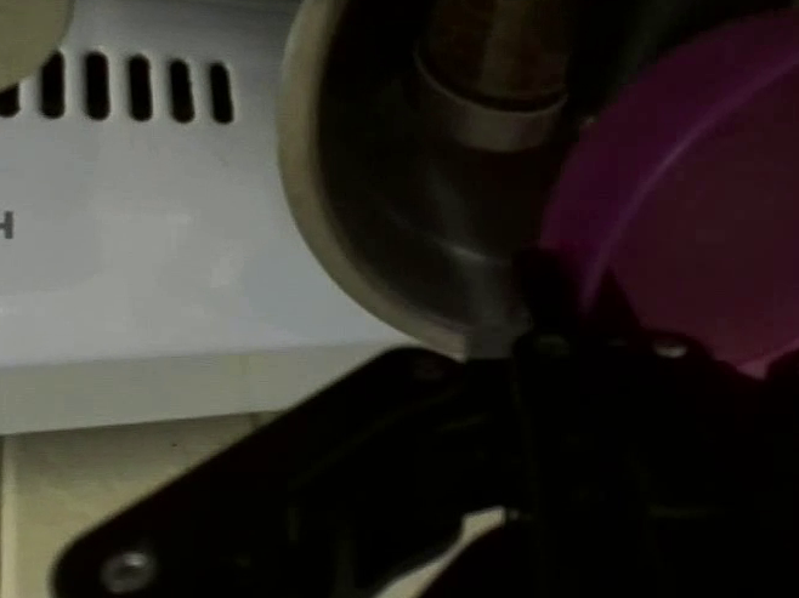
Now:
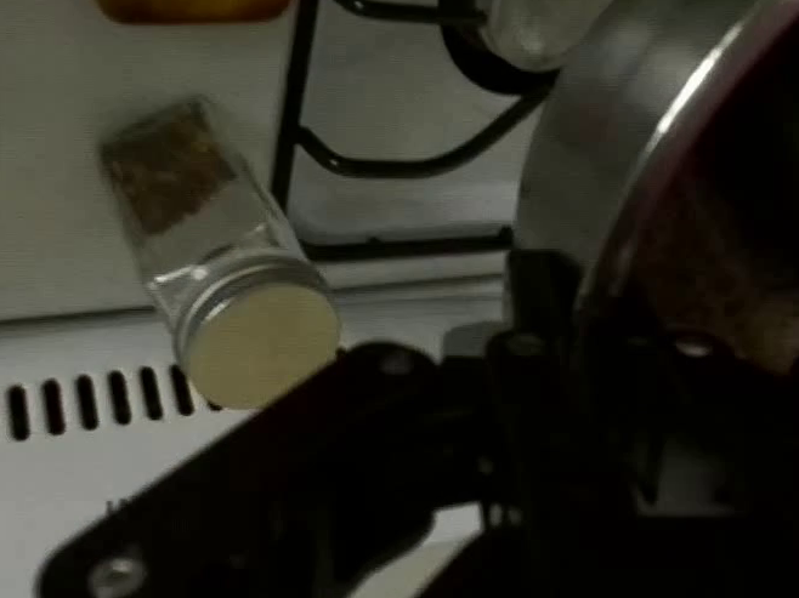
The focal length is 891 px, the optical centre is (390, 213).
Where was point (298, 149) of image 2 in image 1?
out of view
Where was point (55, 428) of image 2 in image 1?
out of view
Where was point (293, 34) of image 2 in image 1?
out of view
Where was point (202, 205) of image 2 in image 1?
out of view
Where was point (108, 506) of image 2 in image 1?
out of view
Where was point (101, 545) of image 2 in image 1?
on the gripper
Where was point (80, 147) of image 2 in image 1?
out of view
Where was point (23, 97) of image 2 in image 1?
out of view
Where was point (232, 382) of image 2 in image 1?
out of view
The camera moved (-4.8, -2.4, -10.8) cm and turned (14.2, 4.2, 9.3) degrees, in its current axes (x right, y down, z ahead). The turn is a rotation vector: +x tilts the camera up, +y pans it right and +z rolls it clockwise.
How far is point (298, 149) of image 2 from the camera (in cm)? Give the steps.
Match in image 1: out of view, so can't triangulate
Depth ≈ 33.7 cm
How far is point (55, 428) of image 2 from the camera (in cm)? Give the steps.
Match in image 1: out of view, so can't triangulate
Depth ≈ 29.8 cm
